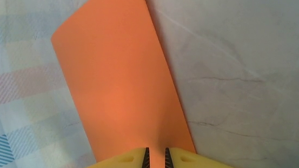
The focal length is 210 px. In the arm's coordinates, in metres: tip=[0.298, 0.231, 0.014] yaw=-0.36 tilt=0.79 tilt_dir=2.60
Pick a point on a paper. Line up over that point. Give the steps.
Paper: pixel (119, 72)
Spot straight below the gripper: (164, 153)
Gap right in the image ≈ -0.029 m
Gap up in the image ≈ 0.032 m
Image right, in the arm's axes = (cos(yaw), sin(yaw)) = (cos(-0.36), sin(-0.36)) = (0.936, -0.352)
Image up, in the arm's axes = (-sin(yaw), cos(yaw)) = (0.352, 0.936)
Move = gap right × image right + gap up × image up = -0.029 × (0.936, -0.352) + 0.032 × (0.352, 0.936) = (-0.016, 0.040) m
Target = tip + move = (0.298, 0.231) + (-0.016, 0.040) = (0.282, 0.271) m
Distance to move = √((-0.016)² + 0.040²) = 0.043 m
Lined up before moving (within 0.02 m)? 0.043 ≥ 0.02, so no
